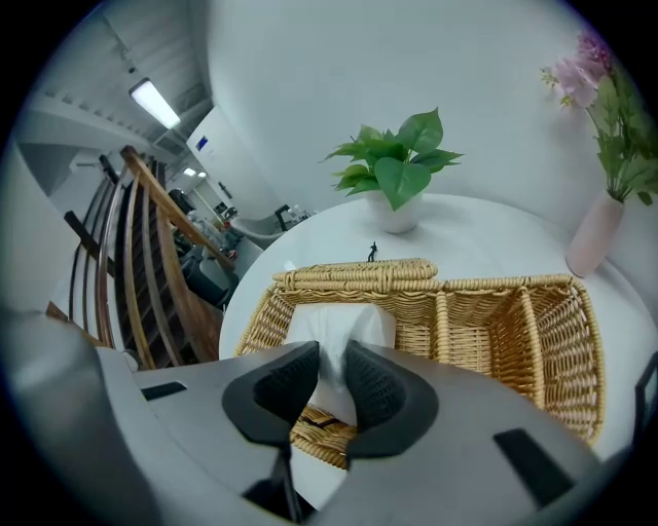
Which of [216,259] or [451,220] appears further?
[216,259]

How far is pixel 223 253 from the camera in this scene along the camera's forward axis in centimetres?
281.9

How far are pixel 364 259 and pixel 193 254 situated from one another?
2.216 m

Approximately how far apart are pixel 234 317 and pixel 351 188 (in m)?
0.364

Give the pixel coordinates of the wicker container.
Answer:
[513,283]

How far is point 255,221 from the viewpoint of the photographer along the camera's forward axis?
110.0 centimetres

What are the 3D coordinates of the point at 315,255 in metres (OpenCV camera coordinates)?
(-0.038, -0.023, 0.347)

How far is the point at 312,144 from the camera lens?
64.0 centimetres

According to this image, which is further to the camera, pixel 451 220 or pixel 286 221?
pixel 286 221

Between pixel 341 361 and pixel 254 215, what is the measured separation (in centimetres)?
334.6

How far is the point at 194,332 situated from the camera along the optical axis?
1004 mm

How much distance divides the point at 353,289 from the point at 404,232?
19.9 cm

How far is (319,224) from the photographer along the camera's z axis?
433mm

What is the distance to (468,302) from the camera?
4.10 inches

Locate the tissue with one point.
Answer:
[338, 324]

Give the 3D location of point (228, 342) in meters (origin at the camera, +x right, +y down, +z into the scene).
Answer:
(-0.216, 0.162, 0.273)

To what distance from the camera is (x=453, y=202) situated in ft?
0.903

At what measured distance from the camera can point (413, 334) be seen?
0.163 m

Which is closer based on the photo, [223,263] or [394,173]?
[394,173]
